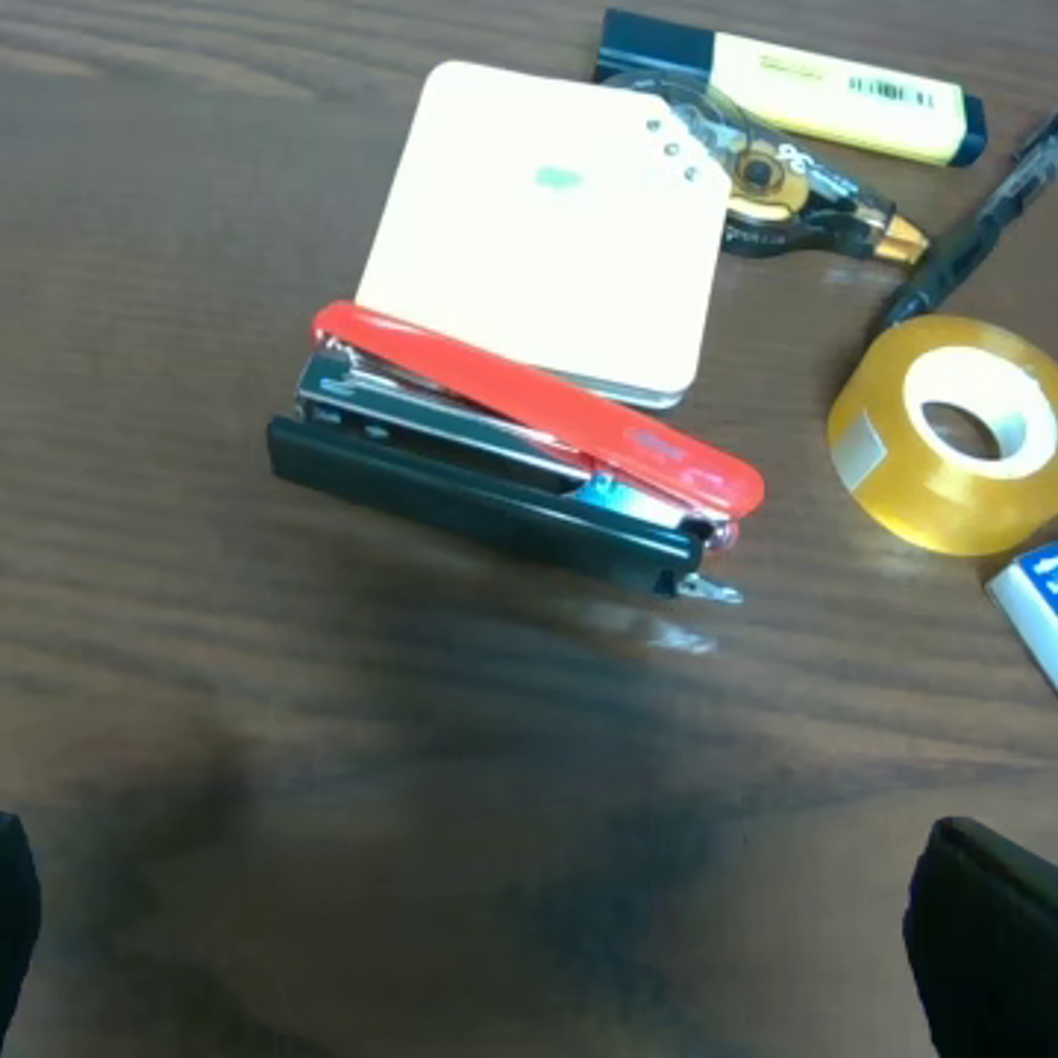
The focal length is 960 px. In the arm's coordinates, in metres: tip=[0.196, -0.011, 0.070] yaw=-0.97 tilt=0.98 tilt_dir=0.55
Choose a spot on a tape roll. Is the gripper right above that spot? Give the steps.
Tape roll: at (965, 504)
Spot straight below the gripper: (418, 957)
Error right in the picture: about 0.113 m
Error up in the picture: about 0.091 m
Picture right, in the arm's axes = (cos(yaw), sin(yaw)) = (cos(-0.97), sin(-0.97)) = (0.565, -0.825)
Picture up, in the arm's axes = (-sin(yaw), cos(yaw)) = (0.825, 0.565)
Move = error right * picture right + error up * picture up = 0.113 * (0.565, -0.825) + 0.091 * (0.825, 0.565) = (0.139, -0.042) m
New position = tip + move = (0.196, -0.011) + (0.139, -0.042) = (0.335, -0.053) m
Distance to move = sqrt(0.139^2 + (-0.042)^2) = 0.145 m
Lined up (within 0.02 m)? 0.145 >= 0.02, so no
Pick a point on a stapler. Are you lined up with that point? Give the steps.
Stapler: at (442, 436)
Spot straight below the gripper: (418, 957)
Error right in the picture: about 0.000 m
Error up in the picture: about 0.097 m
Picture right, in the arm's axes = (cos(yaw), sin(yaw)) = (cos(-0.97), sin(-0.97)) = (0.565, -0.825)
Picture up, in the arm's axes = (-sin(yaw), cos(yaw)) = (0.825, 0.565)
Move = error right * picture right + error up * picture up = 0.000 * (0.565, -0.825) + 0.097 * (0.825, 0.565) = (0.080, 0.055) m
New position = tip + move = (0.196, -0.011) + (0.080, 0.055) = (0.276, 0.044) m
Distance to move = sqrt(0.080^2 + 0.055^2) = 0.097 m
Lined up (within 0.02 m)? 0.097 >= 0.02, so no
